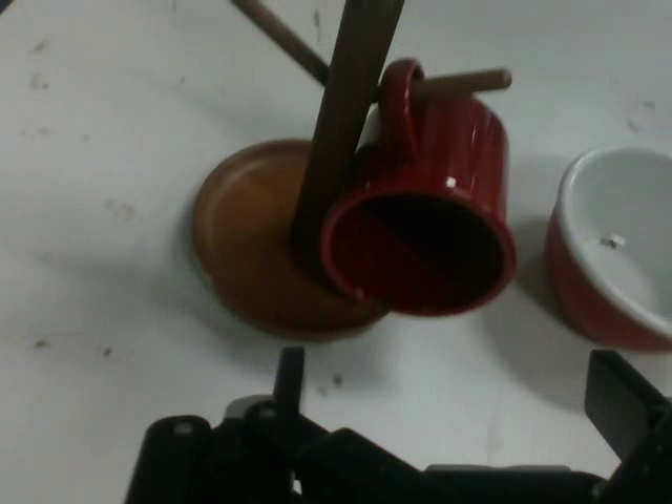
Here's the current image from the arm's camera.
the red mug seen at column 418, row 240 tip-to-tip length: 124 mm
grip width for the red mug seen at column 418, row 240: 87 mm
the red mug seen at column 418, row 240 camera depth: 391 mm
